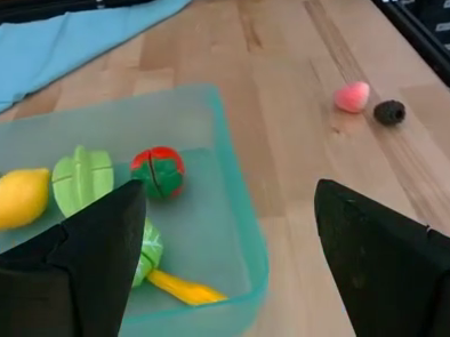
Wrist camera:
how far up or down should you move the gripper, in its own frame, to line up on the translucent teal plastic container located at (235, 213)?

10.1 cm down

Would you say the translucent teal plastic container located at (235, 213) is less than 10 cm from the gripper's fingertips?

No

